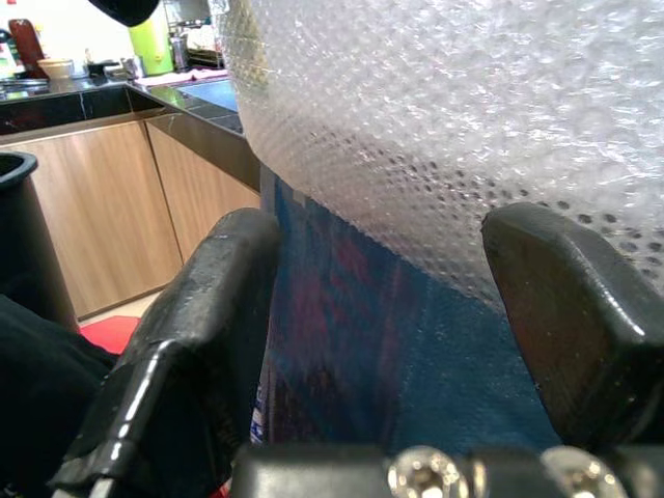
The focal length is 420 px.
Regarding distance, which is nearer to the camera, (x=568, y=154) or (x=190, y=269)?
(x=190, y=269)

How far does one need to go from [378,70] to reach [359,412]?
0.239 meters

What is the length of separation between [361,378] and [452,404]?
0.083m

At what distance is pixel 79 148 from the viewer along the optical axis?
1206 millimetres

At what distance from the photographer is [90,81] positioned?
1348mm

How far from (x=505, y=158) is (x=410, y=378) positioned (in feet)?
0.513

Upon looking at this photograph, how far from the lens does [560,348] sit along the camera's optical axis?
6.9cm

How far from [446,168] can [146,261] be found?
140.6 cm

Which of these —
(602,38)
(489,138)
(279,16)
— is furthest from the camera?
(279,16)

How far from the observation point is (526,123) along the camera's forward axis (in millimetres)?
136

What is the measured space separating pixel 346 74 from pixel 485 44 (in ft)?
0.251

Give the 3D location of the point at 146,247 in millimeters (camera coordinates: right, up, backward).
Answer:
(-615, -12, -1389)

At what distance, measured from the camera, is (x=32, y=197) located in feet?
1.480

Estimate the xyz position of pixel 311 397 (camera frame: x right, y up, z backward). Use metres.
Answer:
(-0.018, -0.138, -0.375)

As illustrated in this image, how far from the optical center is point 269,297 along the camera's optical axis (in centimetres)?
8.0

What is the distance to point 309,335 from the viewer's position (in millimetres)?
361

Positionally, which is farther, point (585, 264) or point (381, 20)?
point (381, 20)

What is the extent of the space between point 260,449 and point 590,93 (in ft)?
0.415

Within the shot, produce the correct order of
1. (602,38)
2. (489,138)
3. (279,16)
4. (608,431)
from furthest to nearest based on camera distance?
(279,16) → (489,138) → (602,38) → (608,431)

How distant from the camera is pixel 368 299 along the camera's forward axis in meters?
0.272

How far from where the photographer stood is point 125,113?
1287 millimetres

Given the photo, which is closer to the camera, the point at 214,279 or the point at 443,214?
the point at 214,279

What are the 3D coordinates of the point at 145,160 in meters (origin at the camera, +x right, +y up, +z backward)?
(-0.579, 0.259, -1.299)
